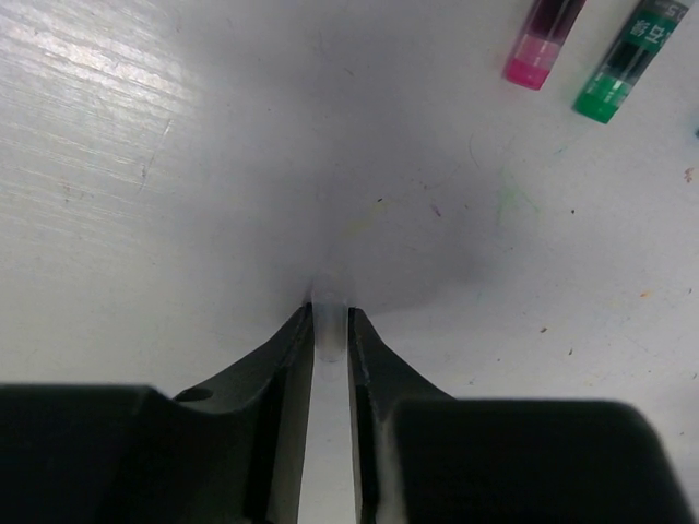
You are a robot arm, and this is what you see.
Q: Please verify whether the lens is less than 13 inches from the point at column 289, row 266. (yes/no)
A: yes
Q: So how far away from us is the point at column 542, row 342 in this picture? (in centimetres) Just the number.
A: 18.5
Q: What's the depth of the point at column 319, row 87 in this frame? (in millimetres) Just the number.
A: 105
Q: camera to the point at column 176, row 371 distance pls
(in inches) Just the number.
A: 6.3
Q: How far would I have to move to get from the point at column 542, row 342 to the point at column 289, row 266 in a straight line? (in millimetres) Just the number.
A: 118
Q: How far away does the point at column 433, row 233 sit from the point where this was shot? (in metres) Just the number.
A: 0.138
